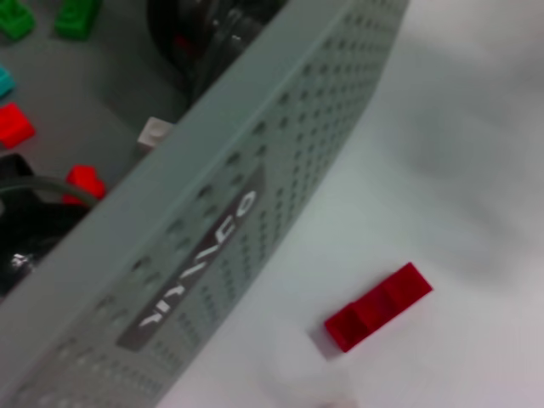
Estimate the distance between the camera and the spot at 150,286. Measure in millimeters. Reply in plain English.
Answer: The depth is 116 millimeters.
Along the viewing direction, how far away is the spot at 163,19? Measure in millimeters. Reply in plain English.
Answer: That's 242 millimeters.
Estimate the distance between the camera and the spot at 105,374. Measure in millimeters. Reply in plain English.
Answer: I'd say 126 millimeters.
